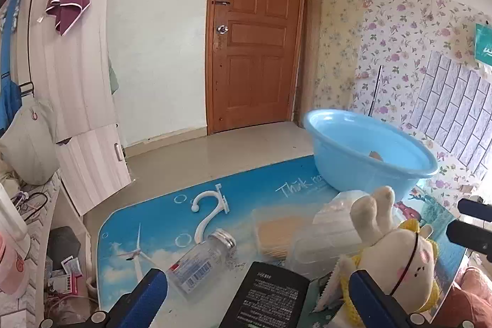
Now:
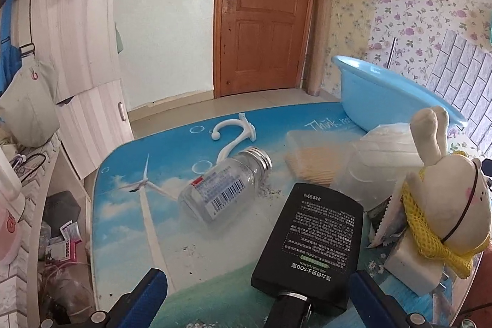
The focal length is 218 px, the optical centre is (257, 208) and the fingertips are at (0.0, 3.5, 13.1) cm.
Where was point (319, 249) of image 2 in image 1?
[263, 319]
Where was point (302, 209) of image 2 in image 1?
[254, 287]
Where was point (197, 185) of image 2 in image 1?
[174, 271]
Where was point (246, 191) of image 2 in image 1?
[213, 269]
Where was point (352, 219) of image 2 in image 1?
[296, 293]
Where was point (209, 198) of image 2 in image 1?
[184, 279]
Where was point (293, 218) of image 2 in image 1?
[246, 294]
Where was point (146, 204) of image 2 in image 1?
[139, 272]
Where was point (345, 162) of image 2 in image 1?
[292, 247]
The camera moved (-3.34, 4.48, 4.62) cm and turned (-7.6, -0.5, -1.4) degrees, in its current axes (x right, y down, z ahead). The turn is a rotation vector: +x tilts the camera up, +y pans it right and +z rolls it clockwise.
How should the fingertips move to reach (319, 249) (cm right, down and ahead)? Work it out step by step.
In image 1: (263, 319)
Lens distortion: large, but it has little effect on this depth
With the camera's turn undone = (263, 319) rotated by (7.6, 0.5, 1.4) degrees = (262, 285)
Shift in x = 262 − 319 = -57 px
Pixels from centre = 262 − 257 = 5 px
Depth = (focal length × move right − pixels from centre × move ahead) / shift = (218 × (-3.34) − 5 × 4.62) / (-57) = (-728.12 − 23.1) / (-57) = -751.22 / (-57) = 13.2 cm
Right of the camera ≈ 3.9 cm
Down from the camera ≈ 2.6 cm
From the fingertips = (right, down, depth) − fingertips = (3.9, 2.6, 13.2) − (0.0, 3.5, 13.1) = (3.9, -0.9, 0.1) cm
If I closed now, would that point be between the fingertips? maybe
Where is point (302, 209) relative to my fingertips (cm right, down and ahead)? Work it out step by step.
In image 1: (254, 287)
Lens distortion: small
With the camera's turn undone = (254, 287) rotated by (7.6, 0.5, 1.4) degrees = (254, 256)
Shift in x = 254 − 302 = -48 px
Pixels from centre = 254 − 257 = -3 px
Depth = (focal length × move right − pixels from centre × move ahead) / shift = (218 × (-3.34) − (-3) × 4.62) / (-48) = (-728.12 − (-13.86)) / (-48) = -714.26 / (-48) = 14.9 cm
Right of the camera = (x − centre x) × depth / focal length = (302 − 257) × 14.9 / 218 = 3.1 cm
Down from the camera = (y − centre y) × depth / focal length = (209 − 208) × 14.9 / 218 = 0.1 cm
From the fingertips = (right, down, depth) − fingertips = (3.1, 0.1, 14.9) − (0.0, 3.5, 13.1) = (3.1, -3.4, 1.8) cm
If I closed now, would that point be between the fingertips? no
